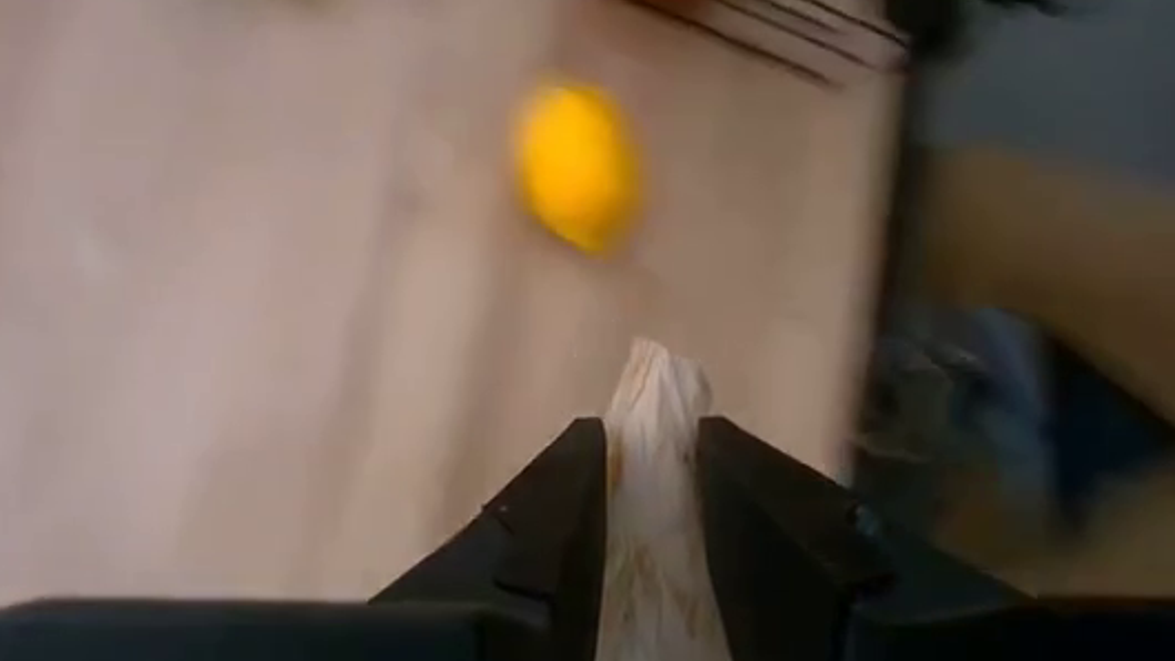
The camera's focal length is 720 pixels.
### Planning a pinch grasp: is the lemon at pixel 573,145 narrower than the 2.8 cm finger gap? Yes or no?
No.

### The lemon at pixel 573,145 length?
6.7 cm.

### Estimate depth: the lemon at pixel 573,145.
28.3 cm.

